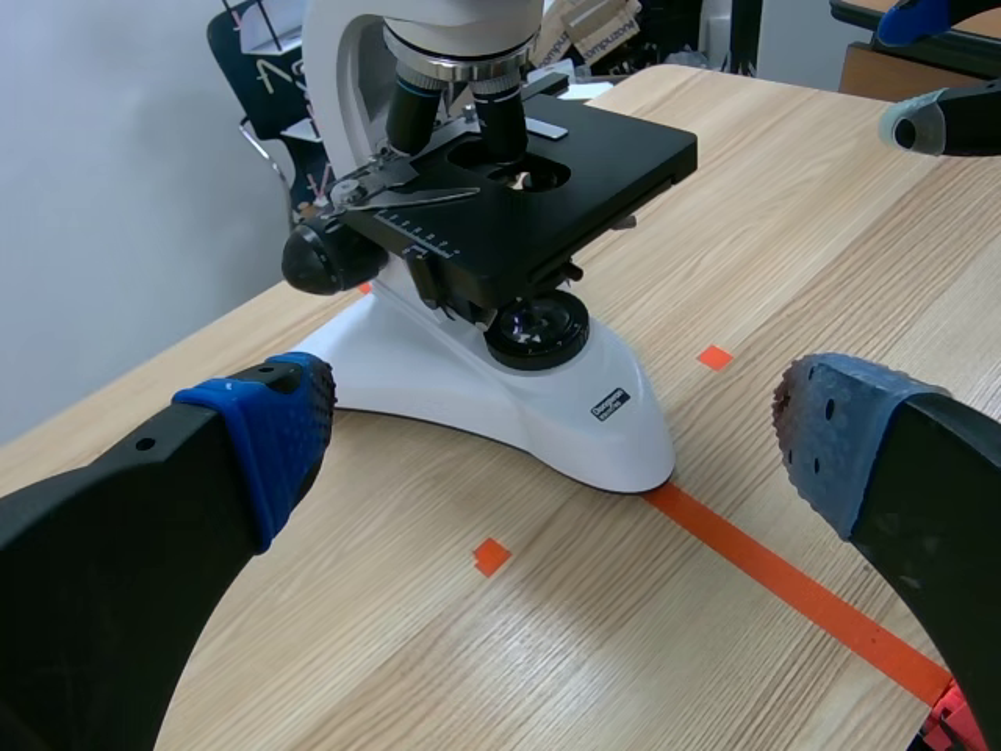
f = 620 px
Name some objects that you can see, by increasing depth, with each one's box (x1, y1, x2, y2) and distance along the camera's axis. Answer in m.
orange tape strip: [646, 485, 951, 706]; 0.284 m
white microscope: [283, 0, 696, 493]; 0.293 m
orange tape square: [474, 538, 511, 577]; 0.369 m
orange tape square: [698, 346, 734, 371]; 0.447 m
black chair: [208, 0, 333, 225]; 1.192 m

